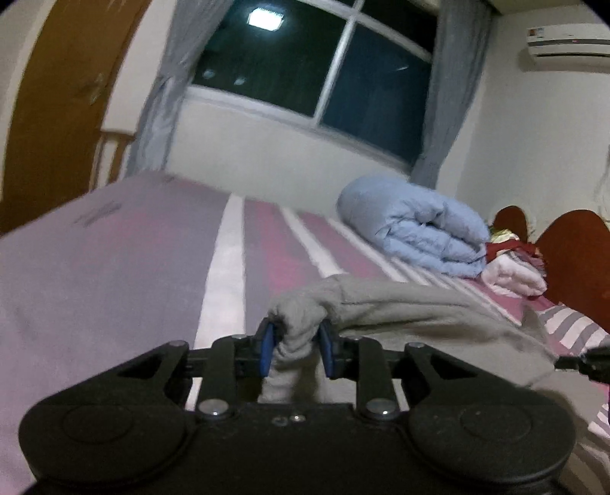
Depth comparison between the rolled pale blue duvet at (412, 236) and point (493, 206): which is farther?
point (493, 206)
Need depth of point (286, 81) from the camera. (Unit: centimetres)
141.9 centimetres
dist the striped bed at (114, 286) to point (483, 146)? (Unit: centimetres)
230.4 centimetres
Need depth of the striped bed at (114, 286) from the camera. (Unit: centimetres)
26.9 centimetres
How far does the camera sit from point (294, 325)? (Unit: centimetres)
13.9 centimetres
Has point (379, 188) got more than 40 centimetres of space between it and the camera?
yes
